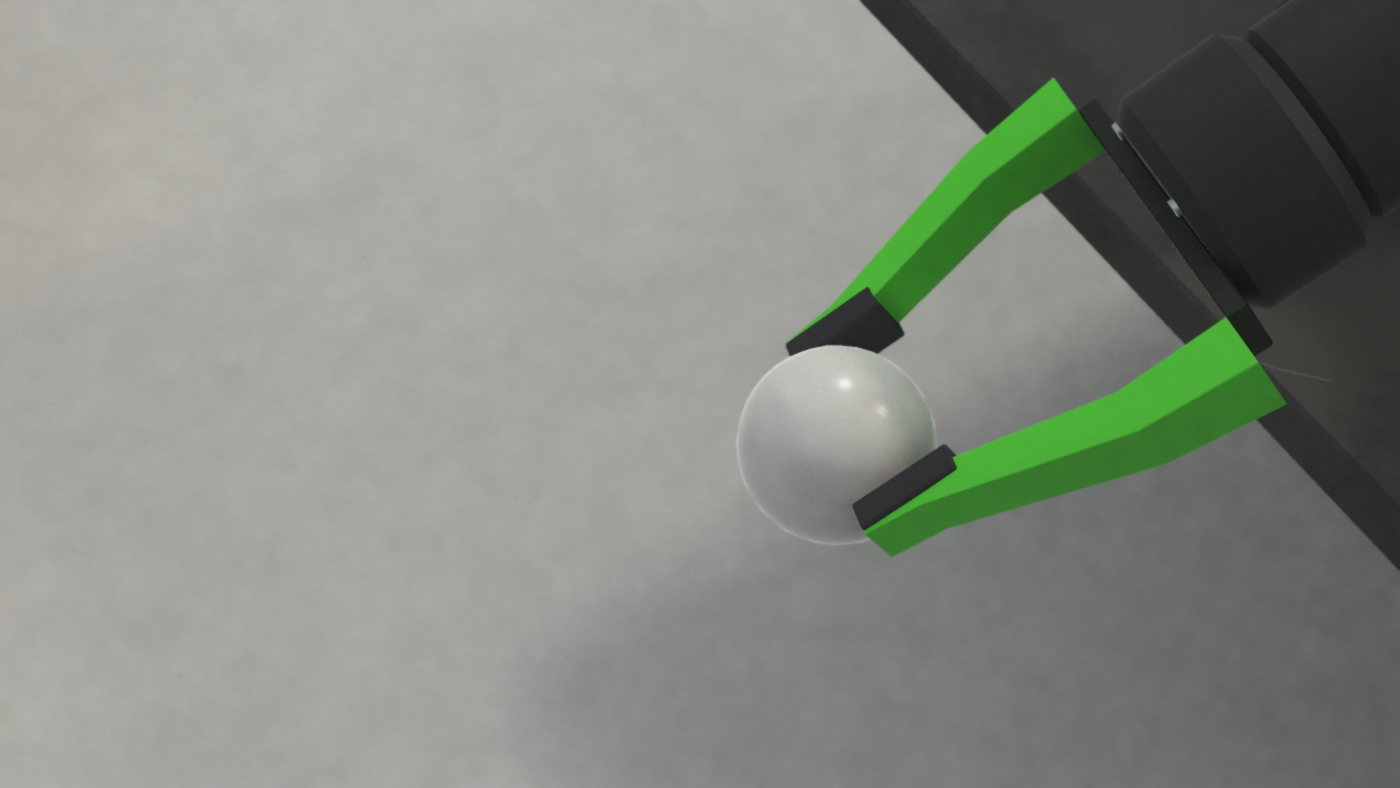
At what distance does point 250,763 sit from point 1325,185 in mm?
1029

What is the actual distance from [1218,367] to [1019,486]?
0.192 ft

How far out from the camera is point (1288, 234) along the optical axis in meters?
0.400

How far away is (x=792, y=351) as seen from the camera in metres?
0.480

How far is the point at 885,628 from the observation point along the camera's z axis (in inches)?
50.43

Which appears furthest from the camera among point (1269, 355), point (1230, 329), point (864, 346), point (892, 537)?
point (1269, 355)

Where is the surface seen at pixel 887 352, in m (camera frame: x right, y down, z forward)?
(0.164, -0.036, 1.421)

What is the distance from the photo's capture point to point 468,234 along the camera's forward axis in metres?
1.504

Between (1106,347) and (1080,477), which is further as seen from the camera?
(1106,347)

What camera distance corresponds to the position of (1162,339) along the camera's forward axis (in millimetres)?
1422

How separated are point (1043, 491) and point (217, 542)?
104.3 cm

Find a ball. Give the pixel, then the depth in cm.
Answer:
(829, 438), 43.5 cm

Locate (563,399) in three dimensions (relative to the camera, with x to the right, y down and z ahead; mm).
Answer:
(-118, 5, 1404)

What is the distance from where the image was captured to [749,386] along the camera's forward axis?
1.406 m

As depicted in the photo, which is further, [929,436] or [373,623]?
[373,623]

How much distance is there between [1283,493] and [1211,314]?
733 millimetres

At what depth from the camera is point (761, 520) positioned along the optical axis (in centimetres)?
133.5

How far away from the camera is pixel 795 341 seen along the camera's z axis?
1.579 ft
